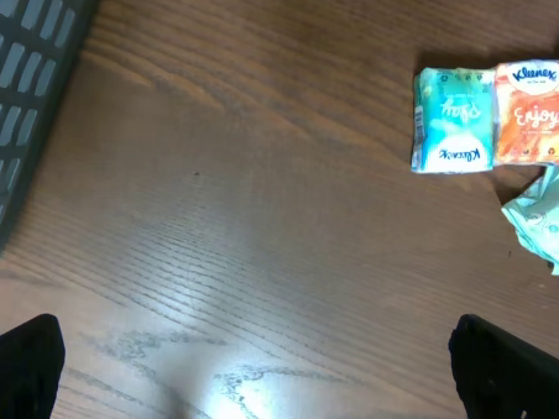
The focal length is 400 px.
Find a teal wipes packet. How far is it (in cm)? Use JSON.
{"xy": [555, 214], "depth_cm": 28.3}
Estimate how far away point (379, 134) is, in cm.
31.8
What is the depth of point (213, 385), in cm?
34.2
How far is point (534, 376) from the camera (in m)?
0.067
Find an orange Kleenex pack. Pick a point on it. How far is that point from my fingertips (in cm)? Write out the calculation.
Where the fingertips would meet: pixel (249, 339), depth ≈ 9.5 cm
Orange Kleenex pack: pixel (531, 80), depth ≈ 28.1 cm
Ahead = object depth − fingertip depth = 28.1 − 9.5 = 18.6 cm
Right of the fingertips ≈ 19.7 cm
Down from the fingertips ≈ -11.6 cm
Total distance = √(ahead² + right² + down²) = √(18.6² + 19.7² + (-11.6)²) = 29.5 cm
